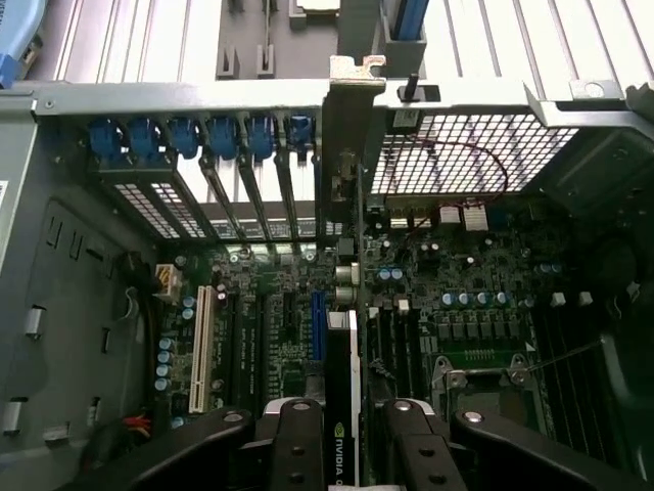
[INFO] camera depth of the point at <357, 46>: 34.5cm
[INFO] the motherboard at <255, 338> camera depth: 29.1cm
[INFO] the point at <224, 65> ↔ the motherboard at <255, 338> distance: 25.2cm
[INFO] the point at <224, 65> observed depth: 37.2cm
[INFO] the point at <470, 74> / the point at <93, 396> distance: 42.4cm
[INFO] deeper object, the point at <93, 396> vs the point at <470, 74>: the point at <470, 74>
